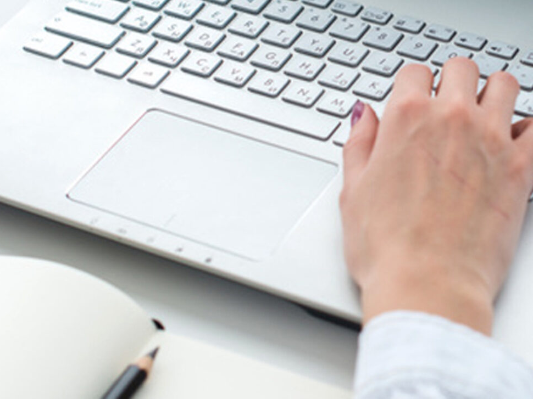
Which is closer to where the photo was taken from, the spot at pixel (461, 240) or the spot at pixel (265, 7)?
the spot at pixel (461, 240)
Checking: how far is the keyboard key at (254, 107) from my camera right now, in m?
0.822 m
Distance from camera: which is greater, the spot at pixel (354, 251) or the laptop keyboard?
the laptop keyboard
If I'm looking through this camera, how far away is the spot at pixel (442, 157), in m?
0.746 m
